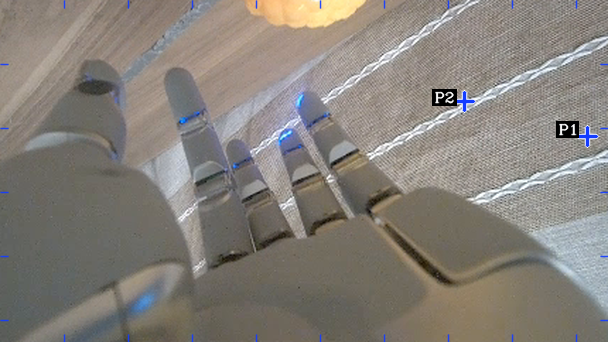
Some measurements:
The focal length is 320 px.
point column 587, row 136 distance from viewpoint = 0.375 m
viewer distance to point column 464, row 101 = 0.420 m
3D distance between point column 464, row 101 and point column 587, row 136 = 0.122 m
